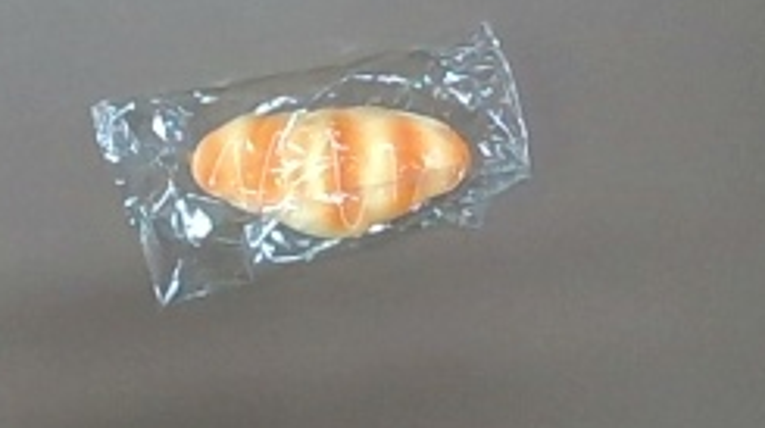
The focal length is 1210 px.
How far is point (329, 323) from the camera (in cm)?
62.0
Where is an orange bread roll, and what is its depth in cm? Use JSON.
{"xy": [338, 173], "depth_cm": 59.0}
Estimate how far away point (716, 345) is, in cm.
62.8
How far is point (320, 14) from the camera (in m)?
0.600
